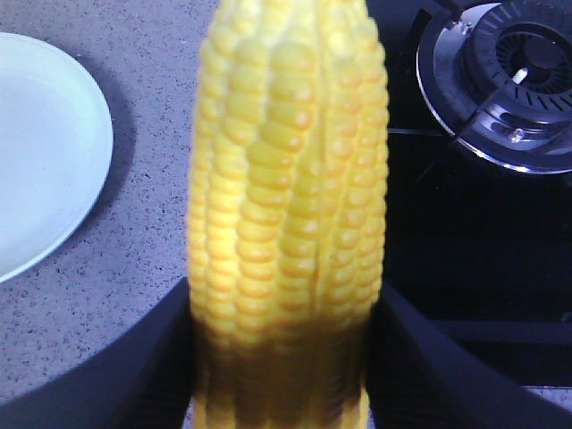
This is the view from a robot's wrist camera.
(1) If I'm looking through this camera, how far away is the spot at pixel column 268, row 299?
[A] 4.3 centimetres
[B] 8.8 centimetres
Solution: B
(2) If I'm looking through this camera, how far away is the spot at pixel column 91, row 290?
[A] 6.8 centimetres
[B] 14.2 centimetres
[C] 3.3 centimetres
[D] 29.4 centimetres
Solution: D
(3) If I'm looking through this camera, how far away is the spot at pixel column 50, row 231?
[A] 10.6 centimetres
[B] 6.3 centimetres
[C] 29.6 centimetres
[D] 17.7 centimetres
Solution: C
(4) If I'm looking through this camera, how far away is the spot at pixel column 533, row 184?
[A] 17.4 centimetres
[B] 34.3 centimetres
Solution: B
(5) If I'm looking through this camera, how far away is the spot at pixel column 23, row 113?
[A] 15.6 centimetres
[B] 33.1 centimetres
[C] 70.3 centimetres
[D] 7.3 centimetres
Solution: B
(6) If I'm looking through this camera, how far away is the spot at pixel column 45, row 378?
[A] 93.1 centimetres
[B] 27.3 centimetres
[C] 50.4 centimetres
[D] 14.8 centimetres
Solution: B
